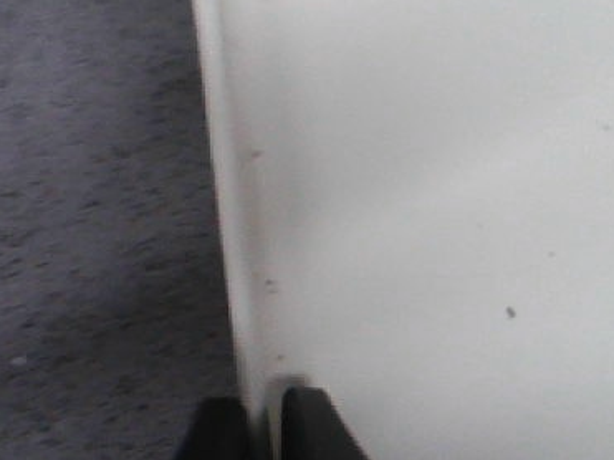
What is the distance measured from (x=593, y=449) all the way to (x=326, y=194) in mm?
65

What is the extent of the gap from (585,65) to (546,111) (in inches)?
0.44

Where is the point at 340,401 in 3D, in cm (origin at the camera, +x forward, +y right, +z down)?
(14.0, 0.6, 2.9)

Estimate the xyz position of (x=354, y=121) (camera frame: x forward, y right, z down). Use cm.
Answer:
(14.4, 0.9, -1.9)

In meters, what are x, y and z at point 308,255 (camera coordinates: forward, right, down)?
(0.142, 0.000, 0.005)

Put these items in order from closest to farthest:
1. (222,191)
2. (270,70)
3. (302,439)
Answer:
1. (302,439)
2. (270,70)
3. (222,191)

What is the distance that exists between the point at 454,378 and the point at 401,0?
0.219ft

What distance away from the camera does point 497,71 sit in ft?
0.489

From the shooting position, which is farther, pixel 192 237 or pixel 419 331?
pixel 192 237

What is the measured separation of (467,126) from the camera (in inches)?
5.82

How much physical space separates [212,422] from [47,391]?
0.164 metres

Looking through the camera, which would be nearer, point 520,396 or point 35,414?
point 520,396

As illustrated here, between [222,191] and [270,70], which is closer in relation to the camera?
[270,70]

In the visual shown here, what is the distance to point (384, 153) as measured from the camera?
14.5 centimetres

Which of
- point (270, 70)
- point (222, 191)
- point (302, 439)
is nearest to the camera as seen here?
point (302, 439)

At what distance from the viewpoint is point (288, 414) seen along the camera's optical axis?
10.6 centimetres

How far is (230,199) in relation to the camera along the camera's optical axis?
0.157 m

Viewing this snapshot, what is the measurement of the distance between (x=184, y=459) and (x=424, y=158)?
7.5 centimetres

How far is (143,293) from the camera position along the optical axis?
25.5cm

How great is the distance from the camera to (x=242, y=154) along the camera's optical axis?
0.479ft

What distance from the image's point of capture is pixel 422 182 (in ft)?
0.478

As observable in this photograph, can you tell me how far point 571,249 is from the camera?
0.149 metres

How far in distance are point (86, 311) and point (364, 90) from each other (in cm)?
14.5
